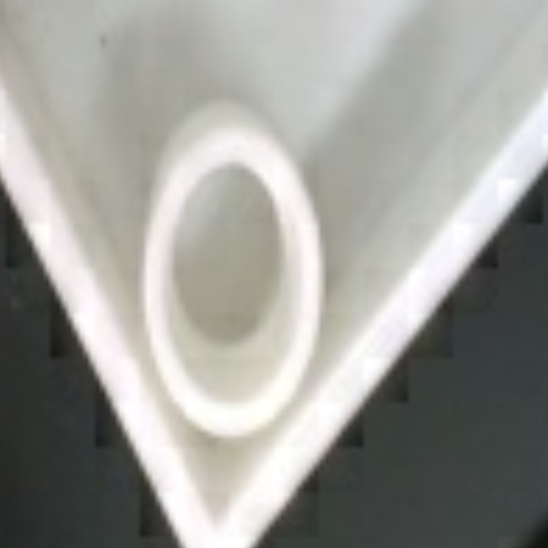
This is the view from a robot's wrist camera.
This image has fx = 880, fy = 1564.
<question>Tell me how far into the scene pixel 187,114 sits, measured from the camera. [mm] Format: JSON</question>
<answer>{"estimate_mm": 180}</answer>
<question>Pixel 405,181 and pixel 41,153: which one is nearer to the camera? Format: JSON</question>
<answer>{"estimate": "pixel 41,153"}</answer>
<question>Less than 320 millimeters between the lens and the round socket at 237,271? Format: JSON</question>
<answer>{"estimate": true}</answer>
<question>Depth of pixel 494,494 from the viewer? [mm] Format: JSON</question>
<answer>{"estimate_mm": 200}</answer>
<question>Along the viewing direction, how far away is pixel 472,388? [mm] Format: JSON</question>
<answer>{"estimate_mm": 196}</answer>
<question>How far off is pixel 220,114 from whoever took this picture? [mm] Format: JSON</question>
<answer>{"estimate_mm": 172}</answer>
<question>So is pixel 75,176 further from the camera than 300 millimeters, would you say? Format: JSON</question>
<answer>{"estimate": false}</answer>
